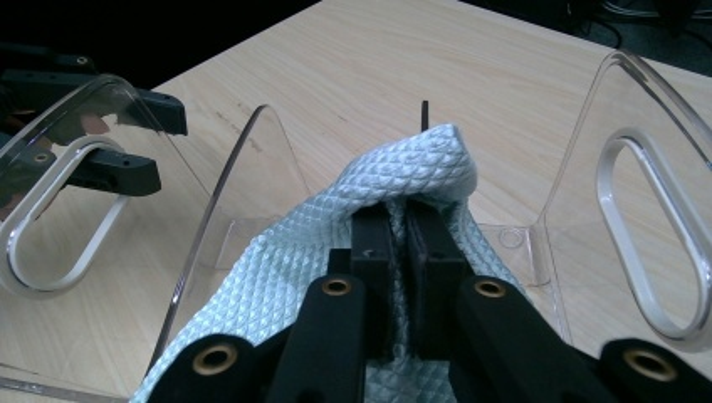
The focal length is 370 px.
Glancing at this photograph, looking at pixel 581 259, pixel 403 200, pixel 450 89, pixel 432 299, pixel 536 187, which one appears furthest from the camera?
pixel 450 89

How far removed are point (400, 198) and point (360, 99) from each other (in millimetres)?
301

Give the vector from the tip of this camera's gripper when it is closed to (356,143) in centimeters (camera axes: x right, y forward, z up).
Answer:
(-0.8, 22.8, 6.0)

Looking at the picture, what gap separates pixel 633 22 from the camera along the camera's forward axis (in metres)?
1.477

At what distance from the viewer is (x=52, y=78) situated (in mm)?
202

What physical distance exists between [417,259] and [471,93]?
1.078 ft

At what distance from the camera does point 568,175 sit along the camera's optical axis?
0.943ft

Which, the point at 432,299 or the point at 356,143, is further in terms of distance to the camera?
the point at 356,143

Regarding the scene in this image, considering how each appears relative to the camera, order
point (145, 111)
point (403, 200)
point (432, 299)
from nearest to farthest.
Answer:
1. point (432, 299)
2. point (403, 200)
3. point (145, 111)

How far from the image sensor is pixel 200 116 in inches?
15.56

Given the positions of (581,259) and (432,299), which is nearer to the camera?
(432,299)

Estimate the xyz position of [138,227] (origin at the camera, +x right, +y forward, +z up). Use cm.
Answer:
(-18.5, 30.9, -2.2)

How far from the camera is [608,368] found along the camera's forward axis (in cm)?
5.2

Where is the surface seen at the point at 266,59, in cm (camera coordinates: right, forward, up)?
(-11.1, 45.2, 17.6)

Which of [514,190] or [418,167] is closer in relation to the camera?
[418,167]

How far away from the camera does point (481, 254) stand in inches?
3.86

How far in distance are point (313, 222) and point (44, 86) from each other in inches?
7.84

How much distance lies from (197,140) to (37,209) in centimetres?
22.8

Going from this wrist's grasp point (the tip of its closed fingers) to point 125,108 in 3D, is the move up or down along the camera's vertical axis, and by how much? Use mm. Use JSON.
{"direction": "up", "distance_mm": 58}

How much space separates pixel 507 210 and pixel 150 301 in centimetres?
27.3

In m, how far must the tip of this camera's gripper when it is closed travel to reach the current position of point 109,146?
0.155

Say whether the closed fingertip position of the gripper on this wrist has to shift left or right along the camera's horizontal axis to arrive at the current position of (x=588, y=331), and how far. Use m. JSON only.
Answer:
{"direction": "right", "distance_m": 0.130}

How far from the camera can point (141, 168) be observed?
0.587 feet

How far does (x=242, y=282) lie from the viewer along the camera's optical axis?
0.108 meters

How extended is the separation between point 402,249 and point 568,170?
10.15 inches

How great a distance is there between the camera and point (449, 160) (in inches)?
3.59

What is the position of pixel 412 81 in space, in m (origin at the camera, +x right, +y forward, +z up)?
(0.060, 0.389, 0.128)
